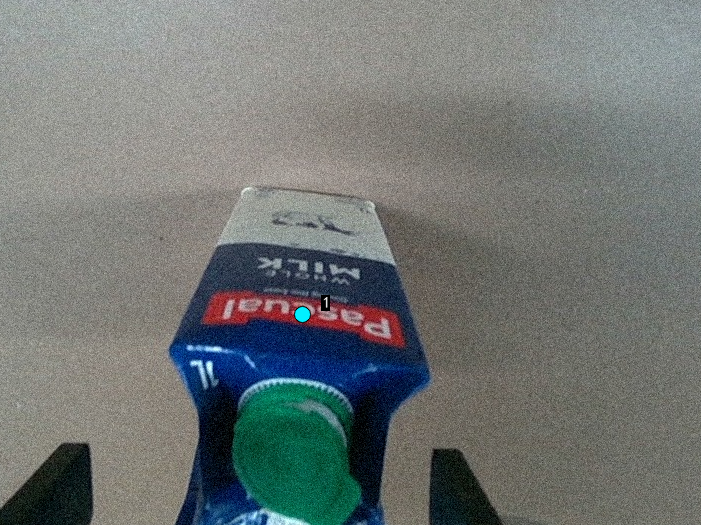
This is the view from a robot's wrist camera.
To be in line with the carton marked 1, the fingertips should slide 0.01 m right.
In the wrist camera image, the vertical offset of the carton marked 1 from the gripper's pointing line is 0.05 m up.
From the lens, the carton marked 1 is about 0.17 m away.
